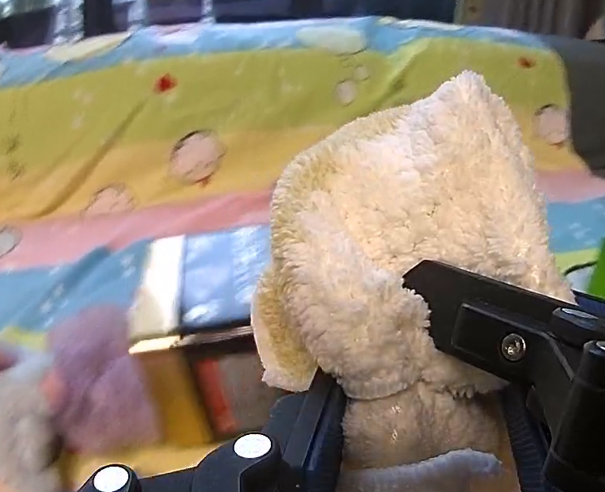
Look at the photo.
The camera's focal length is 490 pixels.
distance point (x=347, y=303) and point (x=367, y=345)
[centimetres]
0.9
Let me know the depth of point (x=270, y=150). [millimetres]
658
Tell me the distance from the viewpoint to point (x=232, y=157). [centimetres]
65.1
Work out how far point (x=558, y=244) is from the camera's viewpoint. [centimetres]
48.1
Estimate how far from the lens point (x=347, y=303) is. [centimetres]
9.6
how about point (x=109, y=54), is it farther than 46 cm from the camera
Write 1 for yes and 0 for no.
1
